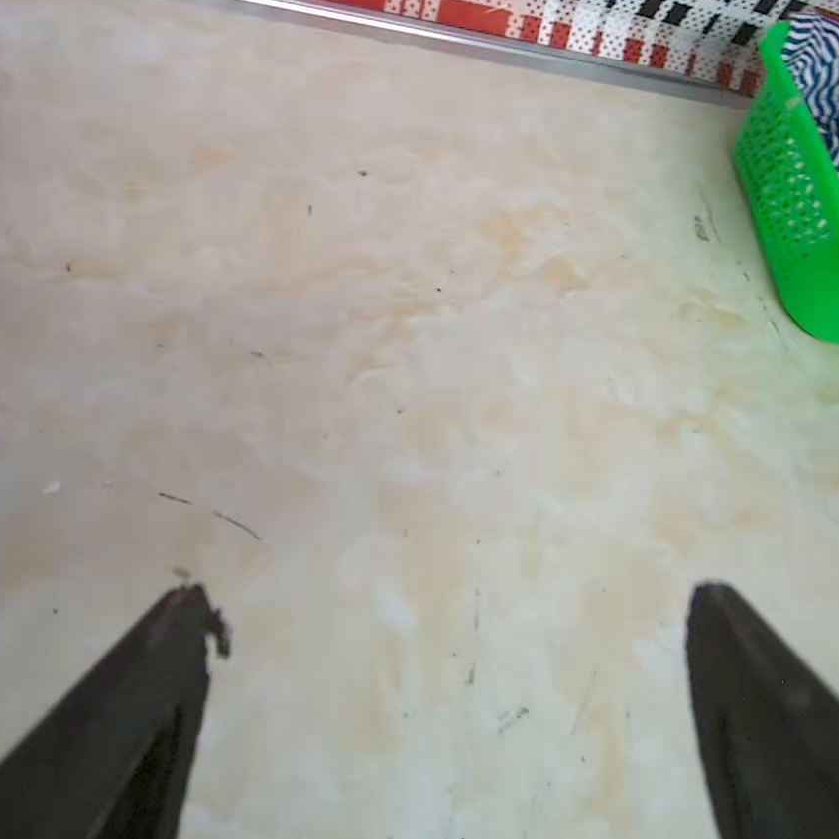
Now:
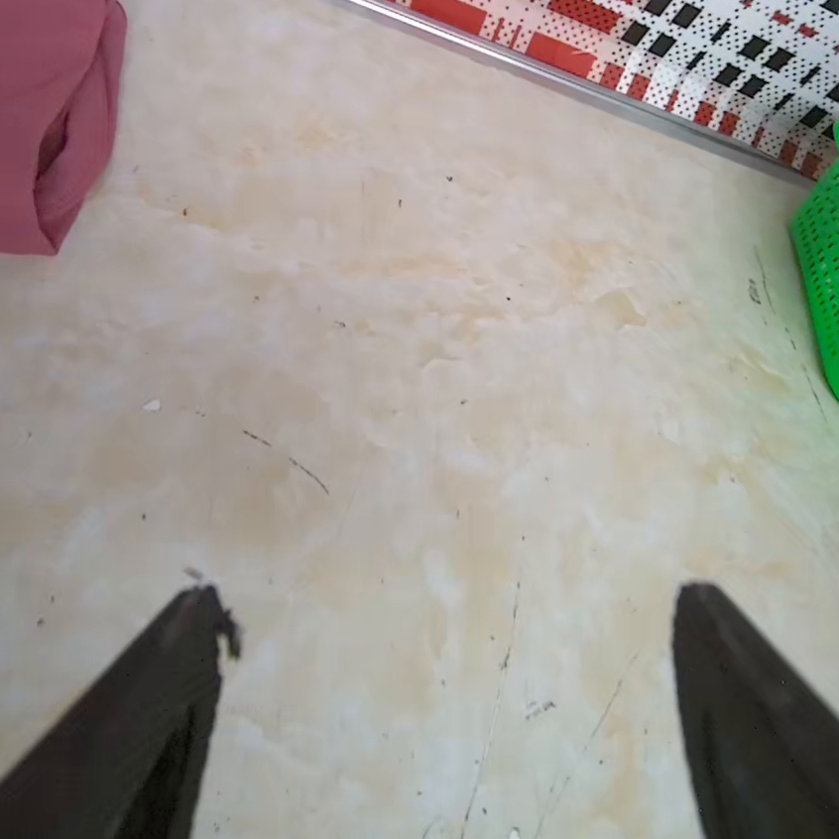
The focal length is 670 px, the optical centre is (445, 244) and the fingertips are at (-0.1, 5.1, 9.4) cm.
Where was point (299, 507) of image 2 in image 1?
[229, 563]
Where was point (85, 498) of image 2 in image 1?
out of view
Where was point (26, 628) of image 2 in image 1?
out of view
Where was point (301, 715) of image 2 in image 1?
[253, 786]
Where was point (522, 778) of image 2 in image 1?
[500, 796]
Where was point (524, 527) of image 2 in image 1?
[477, 529]
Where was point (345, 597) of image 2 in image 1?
[291, 647]
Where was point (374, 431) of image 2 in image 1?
[305, 462]
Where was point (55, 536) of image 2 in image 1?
out of view
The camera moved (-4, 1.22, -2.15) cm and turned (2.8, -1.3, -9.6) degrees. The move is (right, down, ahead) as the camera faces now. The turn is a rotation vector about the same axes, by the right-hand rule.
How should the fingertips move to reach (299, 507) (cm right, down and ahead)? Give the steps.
In image 1: (229, 563)
Lens distortion: small
Without the rotation = (229, 563) rotated by (-2.8, 1.3, 9.6) degrees = (187, 561)
Disparity in x = 187 − 299 = -112 px
Pixels from centre = 187 − 445 = -258 px
Depth = (focal length × move right − pixels from centre × move ahead) / disparity = (670 × (-4) − (-258) × (-2.15)) / (-112) = (-2680 − 554.7) / (-112) = -3234.7 / (-112) = 28.9 cm
Right of the camera ≈ -6.3 cm
Down from the camera ≈ 10.6 cm
From the fingertips = (right, down, depth) − fingertips = (-6.3, 10.6, 28.9) − (-0.1, 5.1, 9.4) = (-6.2, 5.5, 19.5) cm
Between the fingers? no
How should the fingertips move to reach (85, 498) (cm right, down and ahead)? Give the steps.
In image 1: out of view, so can't triangulate
Estimated depth ≈ 26.7 cm
Right of the camera ≈ -14.4 cm
Down from the camera ≈ 9.5 cm
From the fingertips = (right, down, depth) − fingertips = (-14.4, 9.5, 26.7) − (-0.1, 5.1, 9.4) = (-14.3, 4.4, 17.3) cm
Between the fingers? no
